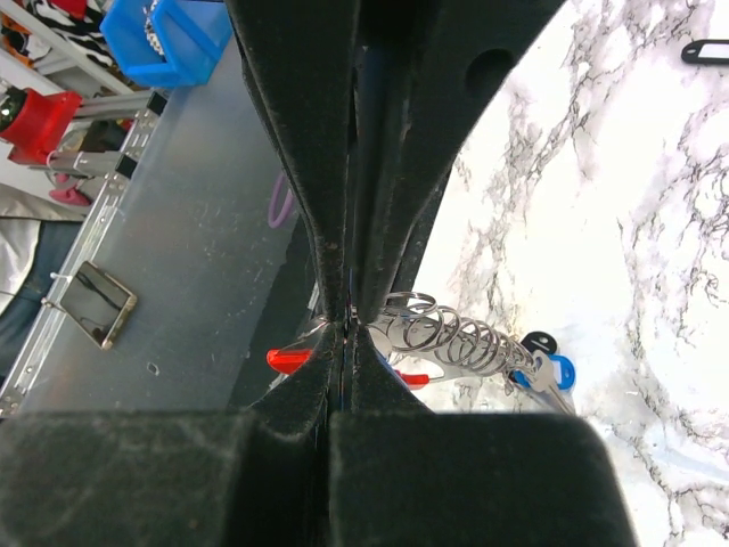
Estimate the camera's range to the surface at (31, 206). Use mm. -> Maybe 882 mm.
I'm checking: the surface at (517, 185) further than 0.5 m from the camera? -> no
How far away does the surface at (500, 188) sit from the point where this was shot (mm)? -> Depth: 373 mm.
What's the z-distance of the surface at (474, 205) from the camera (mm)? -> Approximately 380 mm.
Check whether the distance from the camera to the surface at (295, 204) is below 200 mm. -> no
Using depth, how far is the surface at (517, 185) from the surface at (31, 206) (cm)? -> roughly 94.9 cm
